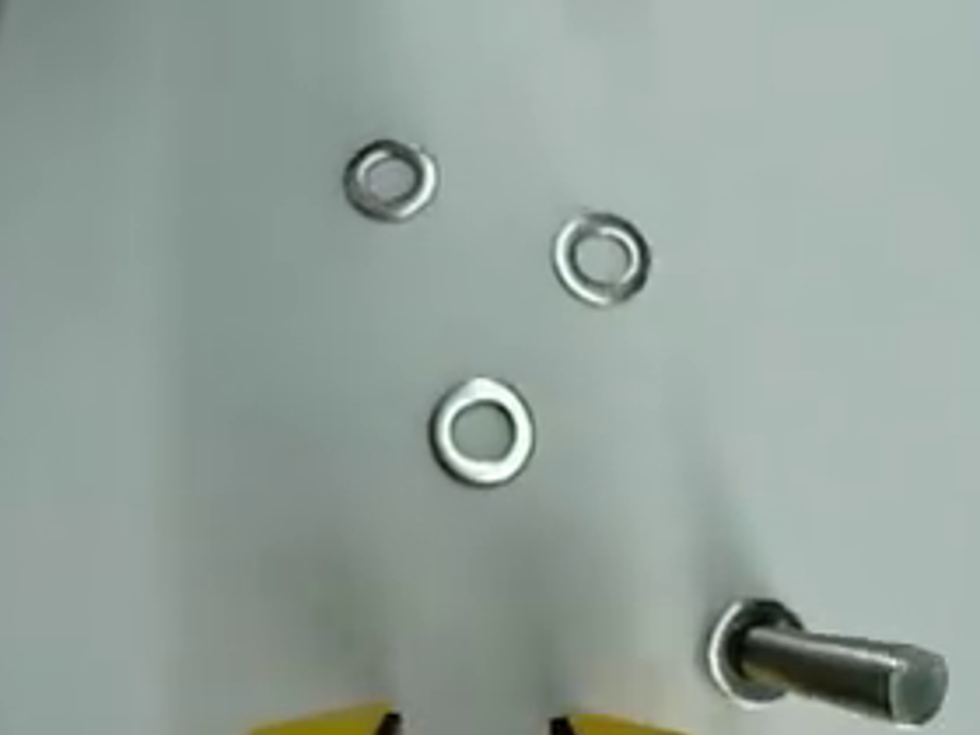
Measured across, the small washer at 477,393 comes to nineteen millimetres.
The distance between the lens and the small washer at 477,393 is one hundred thirty-eight millimetres.
